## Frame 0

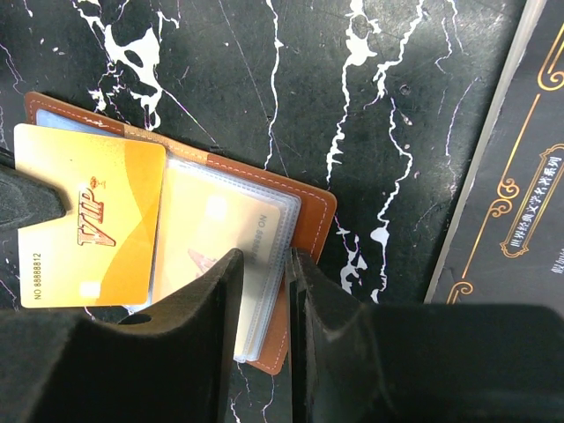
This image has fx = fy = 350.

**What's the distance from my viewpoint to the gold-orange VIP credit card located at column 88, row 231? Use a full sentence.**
The distance between the camera and the gold-orange VIP credit card located at column 88, row 231 comes out to 15.2 centimetres.

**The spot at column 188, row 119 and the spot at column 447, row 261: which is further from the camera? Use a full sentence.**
Between the spot at column 447, row 261 and the spot at column 188, row 119, the one that lies farther from the camera is the spot at column 188, row 119.

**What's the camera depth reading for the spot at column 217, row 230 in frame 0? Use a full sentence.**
In camera coordinates, the spot at column 217, row 230 in frame 0 has a depth of 15.4 centimetres.

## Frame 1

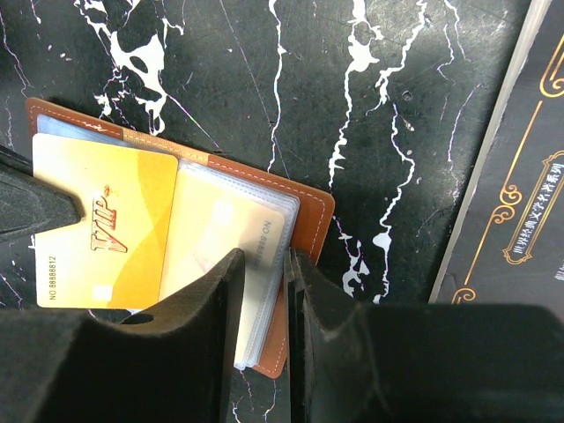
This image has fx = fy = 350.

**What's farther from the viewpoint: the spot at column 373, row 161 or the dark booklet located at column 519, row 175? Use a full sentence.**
Checking the spot at column 373, row 161 against the dark booklet located at column 519, row 175, the farther from the camera turns out to be the spot at column 373, row 161.

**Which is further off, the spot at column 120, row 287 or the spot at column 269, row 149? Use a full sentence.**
Ranking the spot at column 120, row 287 and the spot at column 269, row 149 by depth, the farther comes out as the spot at column 120, row 287.

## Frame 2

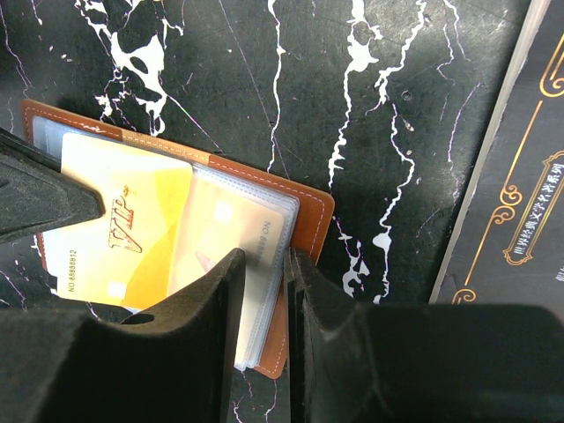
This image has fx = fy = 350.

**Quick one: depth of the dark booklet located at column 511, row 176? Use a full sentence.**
Looking through the camera, the dark booklet located at column 511, row 176 is about 10.5 centimetres away.

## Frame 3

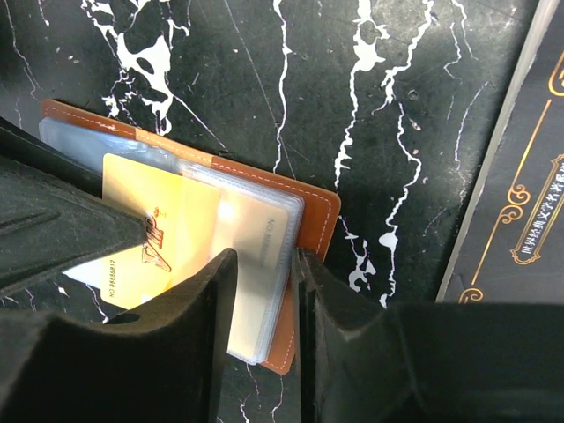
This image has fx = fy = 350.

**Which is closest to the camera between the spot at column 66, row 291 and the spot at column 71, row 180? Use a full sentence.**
Of the two, the spot at column 66, row 291 and the spot at column 71, row 180, the one nearest the camera is the spot at column 71, row 180.

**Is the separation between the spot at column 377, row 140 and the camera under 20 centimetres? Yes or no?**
yes

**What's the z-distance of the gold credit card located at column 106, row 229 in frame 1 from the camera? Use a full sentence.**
The range from the camera to the gold credit card located at column 106, row 229 in frame 1 is 15.4 centimetres.

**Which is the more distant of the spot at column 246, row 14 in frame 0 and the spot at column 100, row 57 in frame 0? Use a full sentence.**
Checking the spot at column 246, row 14 in frame 0 against the spot at column 100, row 57 in frame 0, the farther from the camera turns out to be the spot at column 100, row 57 in frame 0.

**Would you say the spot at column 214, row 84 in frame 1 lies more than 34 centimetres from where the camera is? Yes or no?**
no

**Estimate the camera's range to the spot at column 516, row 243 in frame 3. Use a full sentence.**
The spot at column 516, row 243 in frame 3 is at a depth of 11.3 centimetres.

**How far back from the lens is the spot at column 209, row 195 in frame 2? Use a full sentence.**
The spot at column 209, row 195 in frame 2 appears at a camera distance of 15.0 centimetres.

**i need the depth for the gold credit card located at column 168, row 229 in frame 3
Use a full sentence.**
The gold credit card located at column 168, row 229 in frame 3 has a depth from the camera of 15.7 centimetres.

